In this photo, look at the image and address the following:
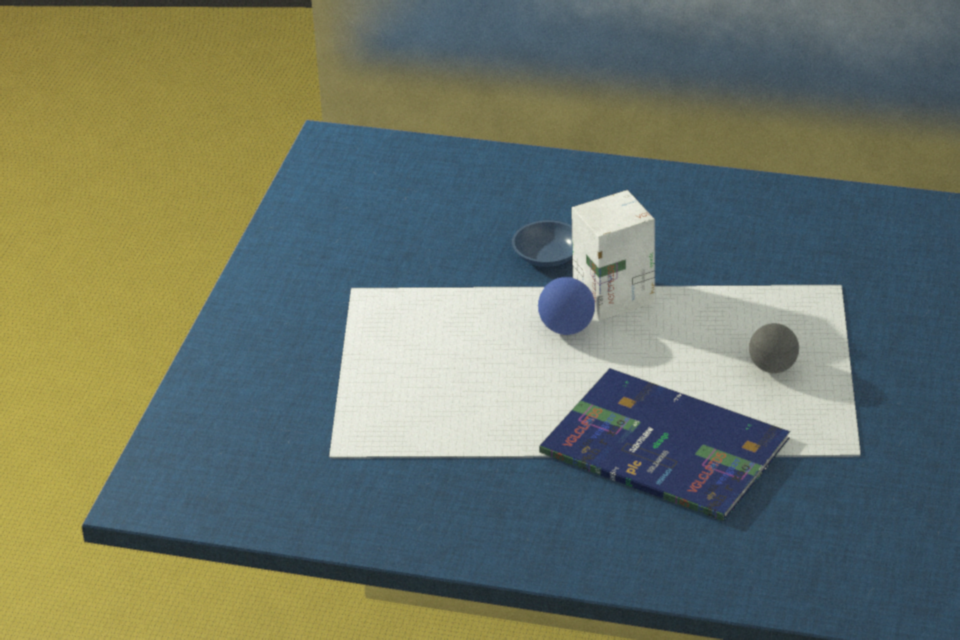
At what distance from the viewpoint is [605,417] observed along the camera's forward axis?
2.920 m

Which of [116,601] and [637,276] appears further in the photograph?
[116,601]

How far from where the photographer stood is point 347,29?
344.9cm

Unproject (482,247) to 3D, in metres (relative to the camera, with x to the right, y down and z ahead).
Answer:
(0.003, -0.088, 3.203)

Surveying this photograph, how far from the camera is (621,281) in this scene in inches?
120.22

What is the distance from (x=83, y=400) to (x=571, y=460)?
180.7cm

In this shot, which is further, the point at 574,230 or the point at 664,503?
the point at 574,230

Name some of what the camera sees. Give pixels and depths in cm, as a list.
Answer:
- ball (774,348): 294.8 cm
- bowl (544,243): 319.8 cm

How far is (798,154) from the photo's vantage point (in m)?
3.389

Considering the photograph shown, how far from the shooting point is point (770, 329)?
9.705ft

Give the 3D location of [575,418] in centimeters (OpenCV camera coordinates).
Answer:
(10.6, 10.9, 292.1)

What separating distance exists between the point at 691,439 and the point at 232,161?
232.8 centimetres

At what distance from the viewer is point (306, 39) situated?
5402mm

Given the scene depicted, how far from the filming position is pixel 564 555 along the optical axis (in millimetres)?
2765

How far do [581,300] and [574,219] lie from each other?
0.100m

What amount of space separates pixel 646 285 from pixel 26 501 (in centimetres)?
157.8

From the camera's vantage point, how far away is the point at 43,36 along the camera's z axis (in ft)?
17.885

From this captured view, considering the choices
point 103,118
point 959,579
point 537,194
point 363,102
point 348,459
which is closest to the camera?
point 959,579
